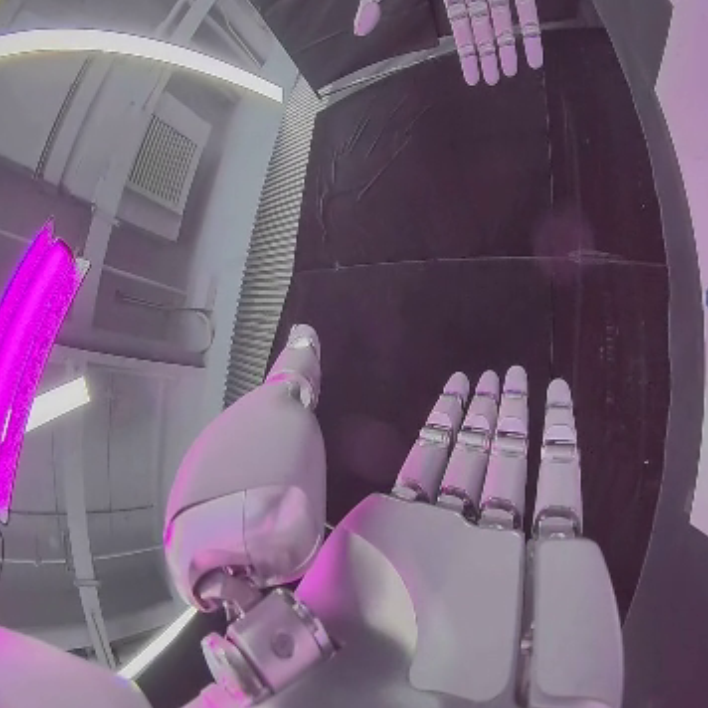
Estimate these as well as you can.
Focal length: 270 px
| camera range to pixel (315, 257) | 109 centimetres |
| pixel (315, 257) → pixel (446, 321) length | 60 centimetres |
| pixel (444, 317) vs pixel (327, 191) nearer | pixel (444, 317) |
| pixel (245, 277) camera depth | 135 centimetres |
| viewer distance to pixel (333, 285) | 102 centimetres |
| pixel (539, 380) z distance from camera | 61 centimetres |
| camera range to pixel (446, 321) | 77 centimetres |
